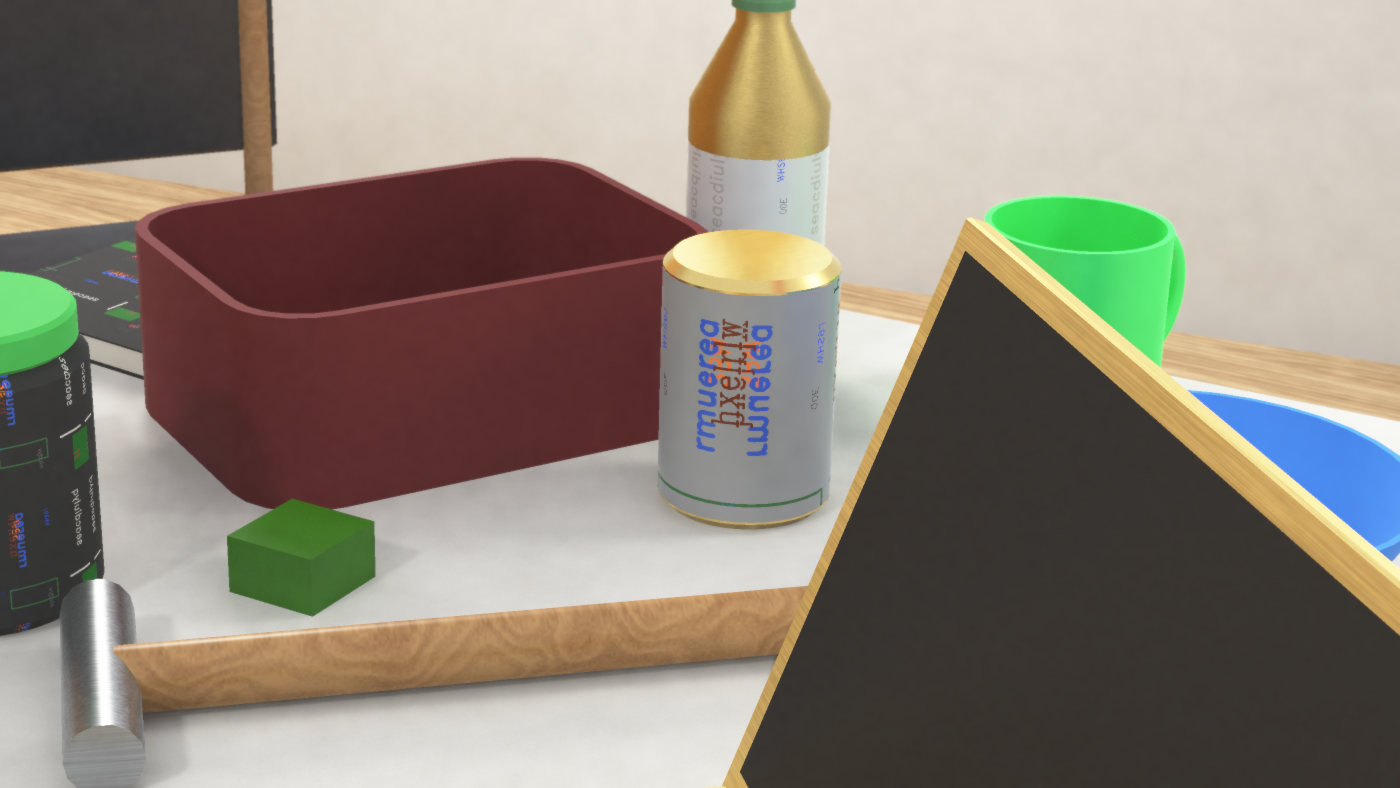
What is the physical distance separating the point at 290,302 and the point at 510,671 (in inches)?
13.61

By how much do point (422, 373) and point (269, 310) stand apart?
0.544ft

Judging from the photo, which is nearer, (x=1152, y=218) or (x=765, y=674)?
(x=765, y=674)

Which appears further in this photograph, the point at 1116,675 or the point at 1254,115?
the point at 1254,115

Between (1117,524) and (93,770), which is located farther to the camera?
(93,770)

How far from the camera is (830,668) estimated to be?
76.5 cm

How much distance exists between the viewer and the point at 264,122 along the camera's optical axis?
7.990 ft

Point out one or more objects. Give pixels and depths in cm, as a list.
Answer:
- can [747, 377]: 99.8 cm
- block [301, 557]: 93.6 cm

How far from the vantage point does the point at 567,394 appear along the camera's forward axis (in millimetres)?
1079

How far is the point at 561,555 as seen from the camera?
39.36 inches

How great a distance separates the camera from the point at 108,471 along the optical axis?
106.4 cm

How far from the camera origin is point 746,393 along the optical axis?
1.001 metres

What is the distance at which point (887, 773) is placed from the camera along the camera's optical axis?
0.713 metres

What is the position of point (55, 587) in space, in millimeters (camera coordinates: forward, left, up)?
(922, 242, -73)

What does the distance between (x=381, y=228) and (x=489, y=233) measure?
0.060 meters

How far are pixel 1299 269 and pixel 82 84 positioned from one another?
182.3 centimetres

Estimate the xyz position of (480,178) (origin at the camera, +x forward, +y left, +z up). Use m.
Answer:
(1.210, 0.108, 0.106)

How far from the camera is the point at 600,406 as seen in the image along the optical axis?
3.578ft
